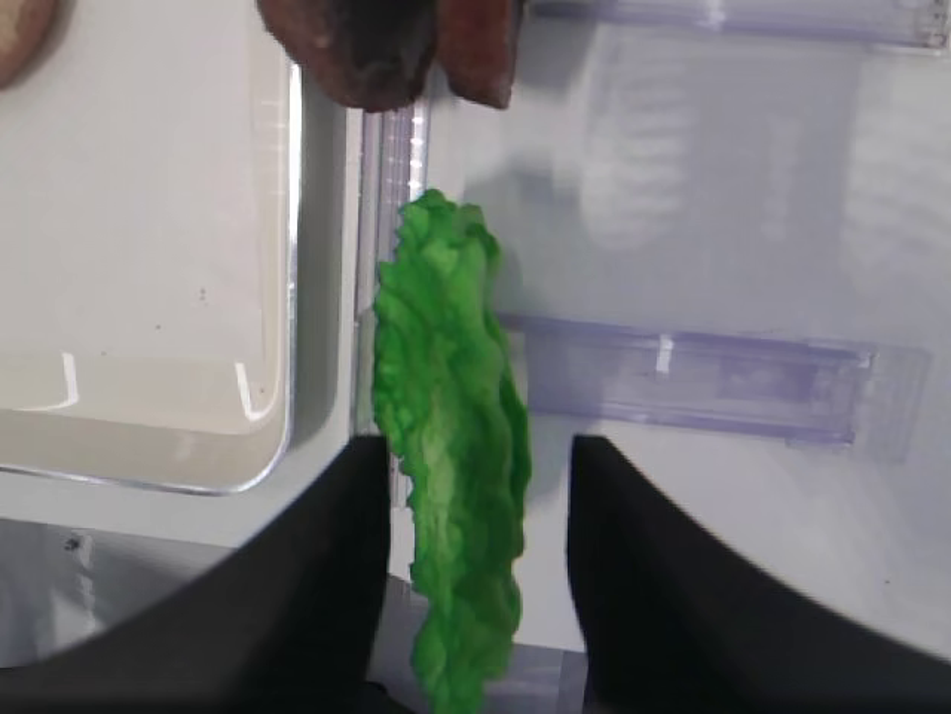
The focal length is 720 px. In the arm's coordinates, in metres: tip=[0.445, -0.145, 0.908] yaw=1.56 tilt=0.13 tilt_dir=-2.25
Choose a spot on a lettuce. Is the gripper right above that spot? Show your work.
Lettuce: pixel (453, 493)
Going straight down, the gripper lands at: (498, 376)
Error right in the picture ~ -0.010 m
Error up in the picture ~ -0.024 m
Picture right, in the arm's axes = (cos(yaw), sin(yaw)) = (cos(1.56), sin(1.56)) = (0.011, 1.000)
Picture up, in the arm's axes = (-sin(yaw), cos(yaw)) = (-1.000, 0.011)
Move = error right * picture right + error up * picture up = -0.010 * (0.011, 1.000) + (-0.024) * (-1.000, 0.011) = (0.024, -0.010) m
New position = tip + move = (0.445, -0.145) + (0.024, -0.010) = (0.469, -0.155) m
Distance to move = sqrt(0.024**2 + (-0.010)**2) = 0.026 m
Lined up (within 0.02 m)? 0.026 >= 0.02, so no
